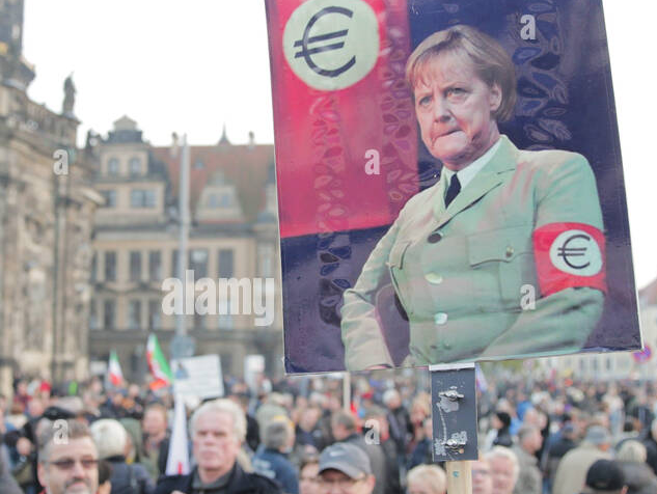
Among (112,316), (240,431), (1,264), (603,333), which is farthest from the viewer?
(112,316)

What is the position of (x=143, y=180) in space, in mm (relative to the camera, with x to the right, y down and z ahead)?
(-13785, -4989, 68089)

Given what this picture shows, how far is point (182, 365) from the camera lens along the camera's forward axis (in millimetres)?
12578

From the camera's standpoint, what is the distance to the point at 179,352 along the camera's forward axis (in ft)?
63.6

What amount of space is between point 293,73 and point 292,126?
17cm

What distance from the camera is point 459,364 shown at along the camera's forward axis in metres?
2.55

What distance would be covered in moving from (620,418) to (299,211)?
20608 millimetres

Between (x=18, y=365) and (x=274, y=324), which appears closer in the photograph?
(x=18, y=365)

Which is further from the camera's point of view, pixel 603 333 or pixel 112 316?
pixel 112 316

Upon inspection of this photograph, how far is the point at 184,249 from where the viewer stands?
24070 mm

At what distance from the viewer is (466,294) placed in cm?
263

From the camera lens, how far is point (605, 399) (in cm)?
2753

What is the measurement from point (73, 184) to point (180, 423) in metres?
40.4

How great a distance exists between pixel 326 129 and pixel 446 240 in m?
0.51

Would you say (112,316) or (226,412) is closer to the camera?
(226,412)

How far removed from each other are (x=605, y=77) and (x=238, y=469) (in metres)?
3.27

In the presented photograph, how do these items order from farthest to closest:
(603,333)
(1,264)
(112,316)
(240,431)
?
(112,316), (1,264), (240,431), (603,333)

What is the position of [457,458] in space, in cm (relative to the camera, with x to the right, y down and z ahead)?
(34, 56, 242)

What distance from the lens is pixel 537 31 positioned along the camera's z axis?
8.75 ft

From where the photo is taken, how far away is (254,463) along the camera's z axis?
7.87 metres

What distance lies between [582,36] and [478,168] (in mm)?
424

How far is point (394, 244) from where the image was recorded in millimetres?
2721

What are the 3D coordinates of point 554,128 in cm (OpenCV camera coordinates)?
(60, -31, 262)
